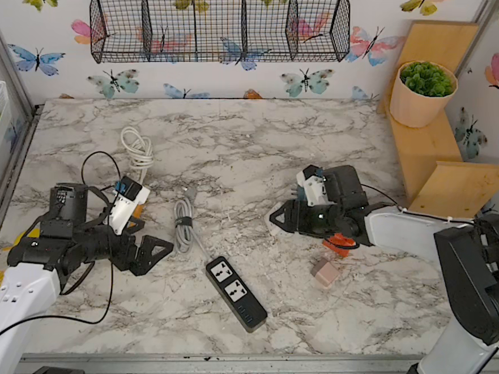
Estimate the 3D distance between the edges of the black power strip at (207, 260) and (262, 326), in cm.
16.8
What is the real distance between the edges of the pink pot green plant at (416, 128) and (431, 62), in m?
0.162
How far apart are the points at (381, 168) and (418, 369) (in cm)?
54.0
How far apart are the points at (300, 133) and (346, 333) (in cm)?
52.6
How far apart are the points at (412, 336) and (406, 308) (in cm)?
5.6
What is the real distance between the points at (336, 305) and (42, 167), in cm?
78.1
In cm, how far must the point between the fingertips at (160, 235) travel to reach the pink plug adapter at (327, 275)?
36.9
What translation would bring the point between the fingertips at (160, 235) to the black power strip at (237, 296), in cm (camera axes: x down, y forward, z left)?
13.5, 6.3, -14.8
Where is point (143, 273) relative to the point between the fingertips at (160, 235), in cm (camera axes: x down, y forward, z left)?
4.4, -9.3, 1.7
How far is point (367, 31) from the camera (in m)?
1.098
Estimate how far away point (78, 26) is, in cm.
107.0
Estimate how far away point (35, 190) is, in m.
1.059
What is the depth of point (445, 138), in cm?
106.7
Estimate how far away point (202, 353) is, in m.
0.825
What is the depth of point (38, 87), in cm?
121.9
